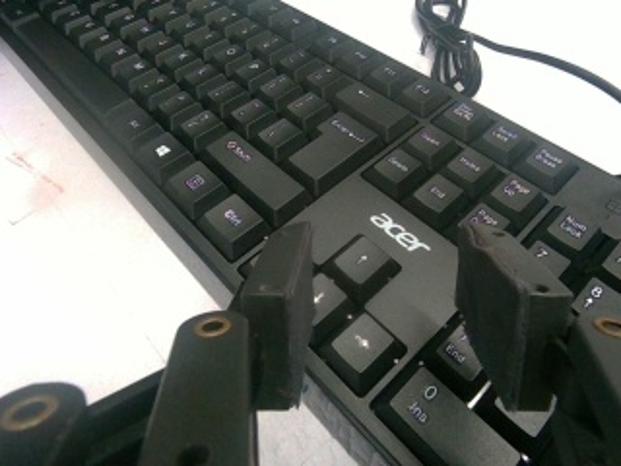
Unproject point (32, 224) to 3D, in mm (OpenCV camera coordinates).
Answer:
(-112, -4, 181)

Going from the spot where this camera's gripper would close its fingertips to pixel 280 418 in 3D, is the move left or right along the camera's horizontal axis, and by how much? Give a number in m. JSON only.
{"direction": "left", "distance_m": 0.028}

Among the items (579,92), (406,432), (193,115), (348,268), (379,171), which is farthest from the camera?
(579,92)

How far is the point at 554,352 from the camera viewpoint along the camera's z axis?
0.220ft

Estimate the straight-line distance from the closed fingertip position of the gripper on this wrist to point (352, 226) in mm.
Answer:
35

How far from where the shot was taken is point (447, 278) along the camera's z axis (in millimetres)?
129

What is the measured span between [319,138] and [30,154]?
0.140 metres

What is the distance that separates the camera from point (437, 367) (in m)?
0.113

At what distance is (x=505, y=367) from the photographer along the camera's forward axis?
0.073 metres

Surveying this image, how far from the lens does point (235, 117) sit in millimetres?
178

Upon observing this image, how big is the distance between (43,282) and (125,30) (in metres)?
0.143

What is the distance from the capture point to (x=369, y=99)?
0.176 metres

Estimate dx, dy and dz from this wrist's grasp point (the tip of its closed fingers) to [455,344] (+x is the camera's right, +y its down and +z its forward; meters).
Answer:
(0.021, 0.025, 0.003)

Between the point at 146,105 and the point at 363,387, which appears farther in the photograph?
the point at 146,105

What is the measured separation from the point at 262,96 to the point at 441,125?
7.8 centimetres

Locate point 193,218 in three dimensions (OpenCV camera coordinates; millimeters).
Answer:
(-41, -5, 153)

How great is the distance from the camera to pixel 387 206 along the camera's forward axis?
148 mm

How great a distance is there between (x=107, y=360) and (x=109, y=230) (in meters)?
0.056

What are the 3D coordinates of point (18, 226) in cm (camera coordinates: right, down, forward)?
(-11.8, -0.3, 18.1)

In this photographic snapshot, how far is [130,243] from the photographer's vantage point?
0.560ft

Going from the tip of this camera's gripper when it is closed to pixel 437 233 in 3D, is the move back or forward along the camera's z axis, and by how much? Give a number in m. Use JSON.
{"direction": "forward", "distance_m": 0.028}

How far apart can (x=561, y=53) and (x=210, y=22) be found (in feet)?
0.645

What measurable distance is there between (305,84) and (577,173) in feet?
0.387

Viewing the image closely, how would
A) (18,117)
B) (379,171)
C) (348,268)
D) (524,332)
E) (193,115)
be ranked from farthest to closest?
1. (18,117)
2. (193,115)
3. (379,171)
4. (348,268)
5. (524,332)

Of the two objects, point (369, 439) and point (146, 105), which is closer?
point (369, 439)

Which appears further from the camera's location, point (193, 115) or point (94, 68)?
point (94, 68)

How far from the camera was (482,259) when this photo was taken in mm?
81
